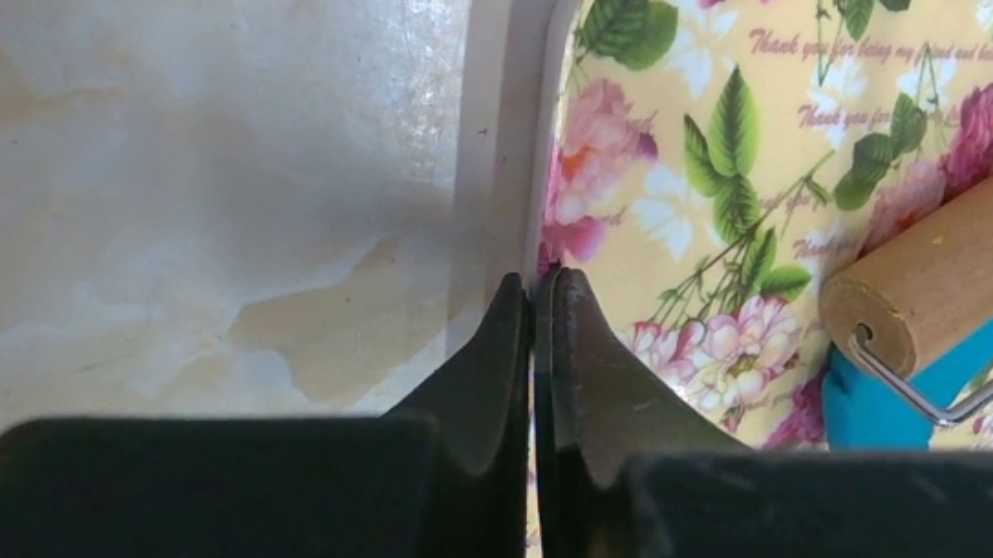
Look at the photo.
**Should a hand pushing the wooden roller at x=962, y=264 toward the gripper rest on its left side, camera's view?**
no

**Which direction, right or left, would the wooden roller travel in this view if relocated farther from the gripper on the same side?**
right

